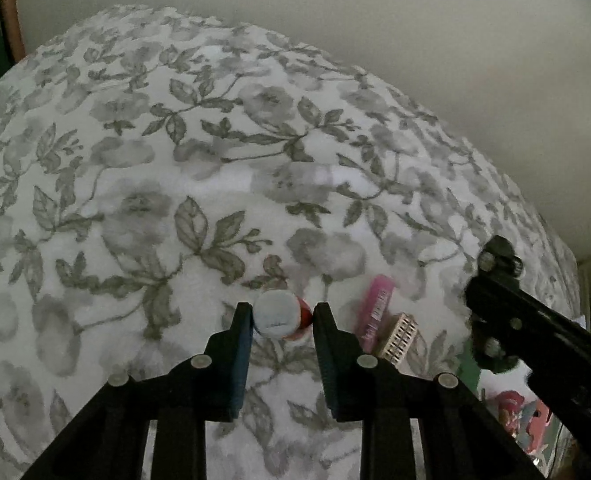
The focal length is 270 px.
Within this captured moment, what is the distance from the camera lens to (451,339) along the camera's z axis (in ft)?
0.726

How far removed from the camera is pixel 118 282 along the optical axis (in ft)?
0.540

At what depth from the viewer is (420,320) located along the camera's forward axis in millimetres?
220

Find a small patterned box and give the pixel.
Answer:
(401,336)

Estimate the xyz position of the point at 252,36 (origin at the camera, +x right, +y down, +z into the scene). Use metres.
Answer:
(-0.062, -0.320, 0.337)

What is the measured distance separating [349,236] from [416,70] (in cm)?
34.3

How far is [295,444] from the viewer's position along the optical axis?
0.154m

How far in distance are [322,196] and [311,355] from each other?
0.133 metres

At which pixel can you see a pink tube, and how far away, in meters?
(377, 307), 0.201 meters

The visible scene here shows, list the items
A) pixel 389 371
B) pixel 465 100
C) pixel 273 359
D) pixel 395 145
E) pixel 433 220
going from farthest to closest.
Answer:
1. pixel 465 100
2. pixel 395 145
3. pixel 433 220
4. pixel 273 359
5. pixel 389 371

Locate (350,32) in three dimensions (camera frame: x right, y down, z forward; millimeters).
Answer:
(95, -338, 344)

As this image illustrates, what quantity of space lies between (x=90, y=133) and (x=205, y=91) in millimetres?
135

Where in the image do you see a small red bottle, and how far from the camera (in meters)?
[279,321], 0.110 meters

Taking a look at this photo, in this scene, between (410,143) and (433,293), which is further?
(410,143)

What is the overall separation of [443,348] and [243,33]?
498 mm

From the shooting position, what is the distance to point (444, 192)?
295 mm

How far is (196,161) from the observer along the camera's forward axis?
22.1 centimetres

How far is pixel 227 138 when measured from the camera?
0.790 feet

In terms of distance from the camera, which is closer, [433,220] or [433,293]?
[433,293]

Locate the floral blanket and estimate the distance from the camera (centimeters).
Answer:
(149, 185), 19.5 centimeters

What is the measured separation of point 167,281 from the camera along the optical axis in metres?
0.177
